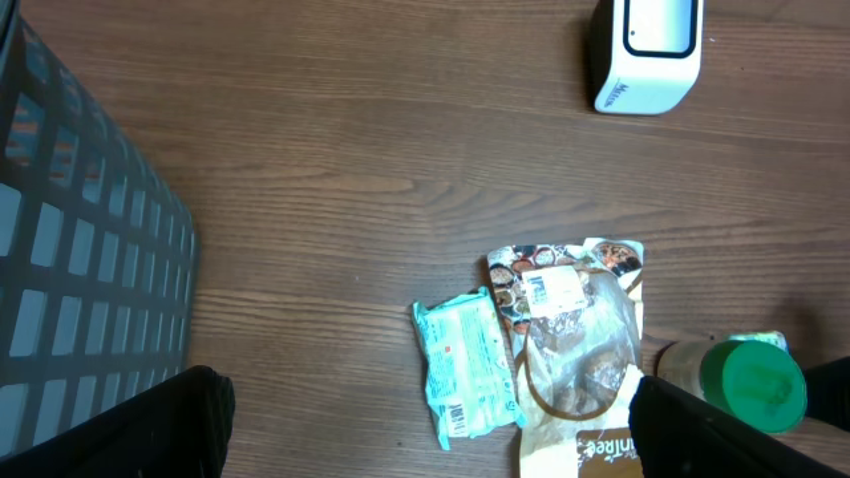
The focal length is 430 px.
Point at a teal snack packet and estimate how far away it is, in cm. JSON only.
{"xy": [470, 397], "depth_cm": 36.0}
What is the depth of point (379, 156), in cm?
43.0
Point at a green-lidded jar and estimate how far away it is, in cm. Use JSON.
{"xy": [739, 373], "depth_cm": 31.9}
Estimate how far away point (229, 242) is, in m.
0.398
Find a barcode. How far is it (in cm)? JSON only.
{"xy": [535, 280], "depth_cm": 37.5}
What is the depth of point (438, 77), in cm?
45.7
